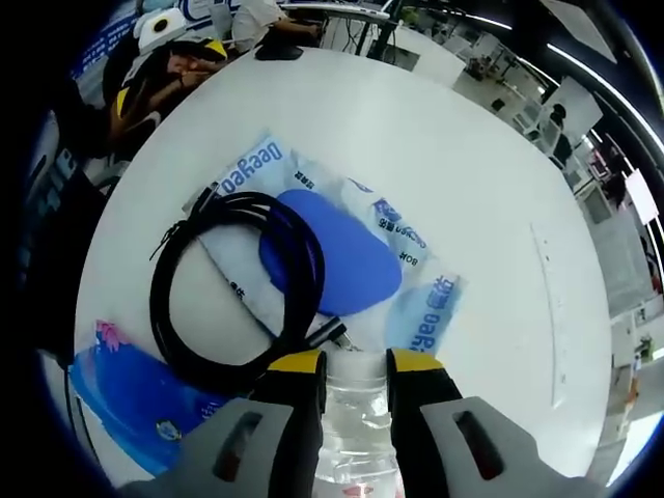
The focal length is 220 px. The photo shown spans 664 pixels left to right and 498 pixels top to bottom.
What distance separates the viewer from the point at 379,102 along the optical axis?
288 mm

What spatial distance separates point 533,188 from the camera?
0.351 metres

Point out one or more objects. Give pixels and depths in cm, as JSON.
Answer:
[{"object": "bottle", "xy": [355, 436], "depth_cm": 11.2}]

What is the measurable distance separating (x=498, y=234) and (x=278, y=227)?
0.822 feet

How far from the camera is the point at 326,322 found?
0.442 ft

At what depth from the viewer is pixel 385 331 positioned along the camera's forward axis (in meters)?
0.141

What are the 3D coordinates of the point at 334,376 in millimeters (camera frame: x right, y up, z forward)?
(-10, -62, 98)

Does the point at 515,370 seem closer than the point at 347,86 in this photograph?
Yes

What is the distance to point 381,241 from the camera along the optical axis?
0.545 feet

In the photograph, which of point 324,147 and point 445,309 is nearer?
point 445,309

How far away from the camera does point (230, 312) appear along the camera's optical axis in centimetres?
12.6

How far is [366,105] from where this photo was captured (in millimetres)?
273

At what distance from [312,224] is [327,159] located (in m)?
0.088

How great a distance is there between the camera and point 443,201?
226mm

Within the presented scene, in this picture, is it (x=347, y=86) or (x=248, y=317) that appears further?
(x=347, y=86)

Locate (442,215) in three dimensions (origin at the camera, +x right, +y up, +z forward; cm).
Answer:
(9.2, 3.9, 21.6)

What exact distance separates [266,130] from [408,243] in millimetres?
192

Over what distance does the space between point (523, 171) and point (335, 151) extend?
1.432 ft
